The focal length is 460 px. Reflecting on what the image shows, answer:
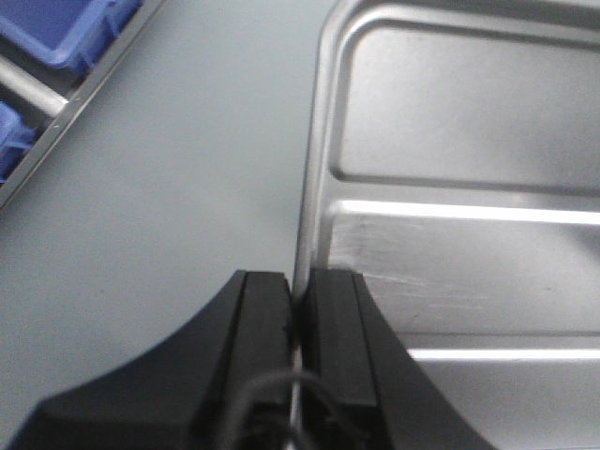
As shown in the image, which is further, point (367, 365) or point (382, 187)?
point (382, 187)

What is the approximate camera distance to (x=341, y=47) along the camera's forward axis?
11.2 cm

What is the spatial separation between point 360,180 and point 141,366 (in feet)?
0.245

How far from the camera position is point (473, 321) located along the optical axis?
140mm

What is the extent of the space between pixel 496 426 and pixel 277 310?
9.6cm

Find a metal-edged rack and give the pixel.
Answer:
(73, 111)

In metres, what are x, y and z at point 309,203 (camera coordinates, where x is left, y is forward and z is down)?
(-0.005, 0.118, 0.000)

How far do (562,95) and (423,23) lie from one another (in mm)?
47

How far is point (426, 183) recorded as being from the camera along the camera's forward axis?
0.419ft

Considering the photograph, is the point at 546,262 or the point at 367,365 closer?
the point at 367,365

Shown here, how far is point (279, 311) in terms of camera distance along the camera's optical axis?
0.309ft

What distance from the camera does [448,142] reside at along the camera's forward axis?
0.126 meters

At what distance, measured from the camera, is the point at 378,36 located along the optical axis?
115mm

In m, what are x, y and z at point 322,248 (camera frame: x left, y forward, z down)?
(-0.009, 0.122, 0.012)

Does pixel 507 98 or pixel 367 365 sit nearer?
pixel 367 365

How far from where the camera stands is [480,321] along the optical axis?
14.0 cm

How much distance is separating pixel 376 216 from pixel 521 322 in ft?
0.196

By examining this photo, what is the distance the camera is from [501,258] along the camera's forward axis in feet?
0.448
